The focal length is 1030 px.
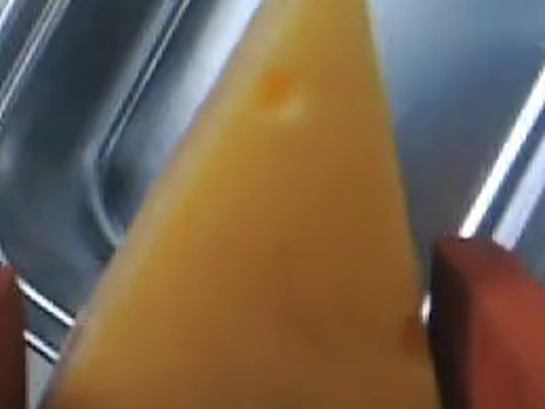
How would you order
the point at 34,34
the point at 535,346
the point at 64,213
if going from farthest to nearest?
1. the point at 64,213
2. the point at 34,34
3. the point at 535,346

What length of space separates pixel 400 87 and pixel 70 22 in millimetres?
89

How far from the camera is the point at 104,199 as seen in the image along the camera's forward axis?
0.30 metres

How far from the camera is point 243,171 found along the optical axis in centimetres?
10.1

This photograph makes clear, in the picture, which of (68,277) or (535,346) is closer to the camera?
(535,346)

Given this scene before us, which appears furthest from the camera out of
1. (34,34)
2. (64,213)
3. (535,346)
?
(64,213)

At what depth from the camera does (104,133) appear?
29.5 cm

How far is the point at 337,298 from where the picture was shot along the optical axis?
102mm

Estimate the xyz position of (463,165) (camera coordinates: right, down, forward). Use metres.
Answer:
(0.049, -0.010, 0.273)

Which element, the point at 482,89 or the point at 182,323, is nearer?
the point at 182,323

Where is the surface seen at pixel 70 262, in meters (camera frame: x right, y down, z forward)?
(-0.055, 0.015, 0.283)

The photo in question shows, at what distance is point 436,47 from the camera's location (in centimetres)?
27.6

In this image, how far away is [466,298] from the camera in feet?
0.35

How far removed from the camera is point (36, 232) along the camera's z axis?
0.28m

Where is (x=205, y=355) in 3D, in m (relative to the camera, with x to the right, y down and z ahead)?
(-0.006, 0.014, 0.100)

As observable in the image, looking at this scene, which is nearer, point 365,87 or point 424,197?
point 365,87

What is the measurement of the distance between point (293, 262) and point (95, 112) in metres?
0.20

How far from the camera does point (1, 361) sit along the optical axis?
0.11m

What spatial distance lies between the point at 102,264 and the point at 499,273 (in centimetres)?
19.7

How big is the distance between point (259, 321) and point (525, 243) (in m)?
0.16

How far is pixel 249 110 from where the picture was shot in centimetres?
10.0

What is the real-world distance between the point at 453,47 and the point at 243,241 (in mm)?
187
